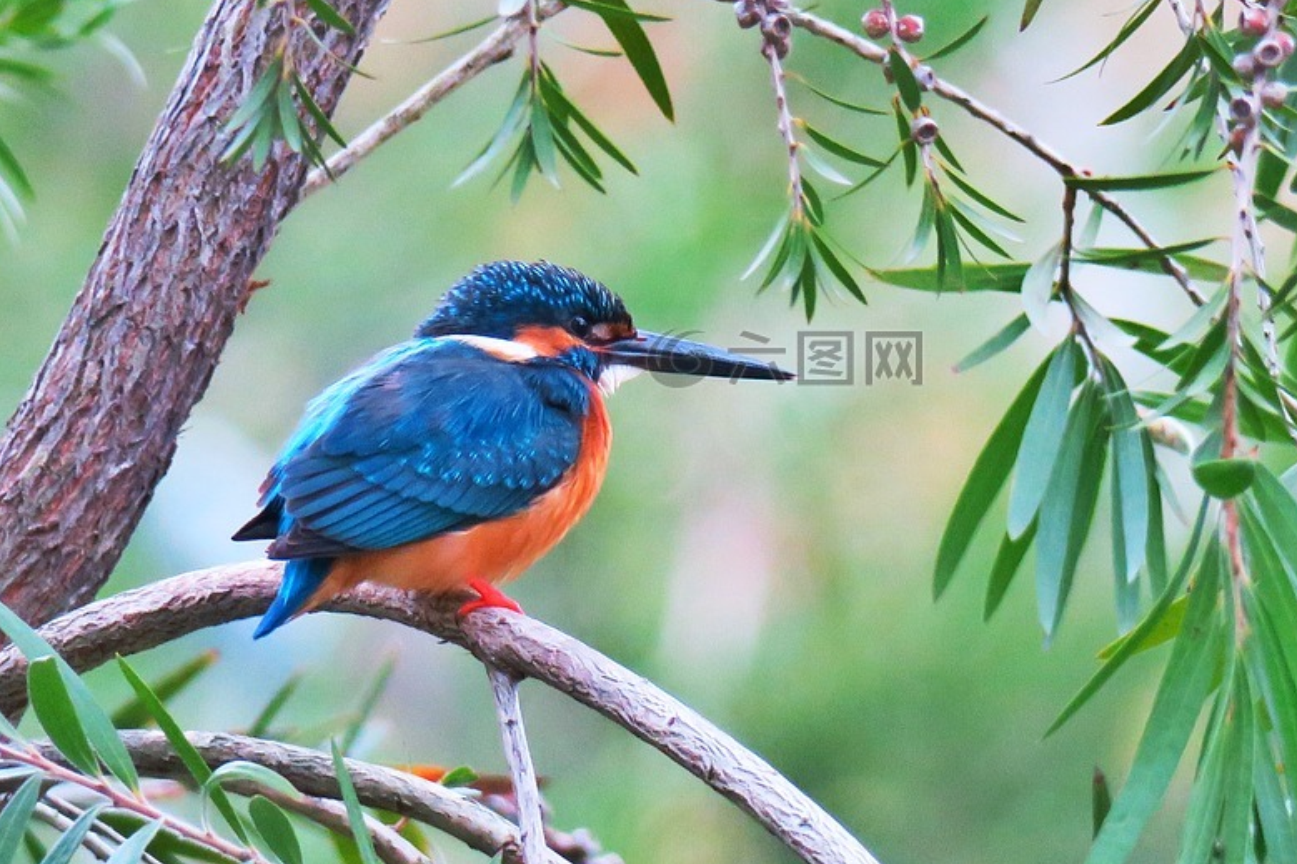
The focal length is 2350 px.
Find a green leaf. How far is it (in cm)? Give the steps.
Location: (1069, 505)
Opposite edges: (1043, 631), (1093, 382)
Size in pixels = √((1093 − 1043)² + (631 − 382)²) = 254 px
True size ≈ 5.2 cm
Depth = focal length × true size / size in pixels = 2350 × 5.2 / 254 = 48.1 cm
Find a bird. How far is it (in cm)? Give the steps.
Location: (462, 441)
Opposite edges: (257, 626), (631, 327)
Size in pixels = √((631 − 257)² + (626 − 327)²) = 479 px
True size ≈ 12.2 cm
Depth = focal length × true size / size in pixels = 2350 × 12.2 / 479 = 59.9 cm
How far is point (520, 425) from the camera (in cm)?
60.2
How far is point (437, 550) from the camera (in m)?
0.574
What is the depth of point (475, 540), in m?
0.583
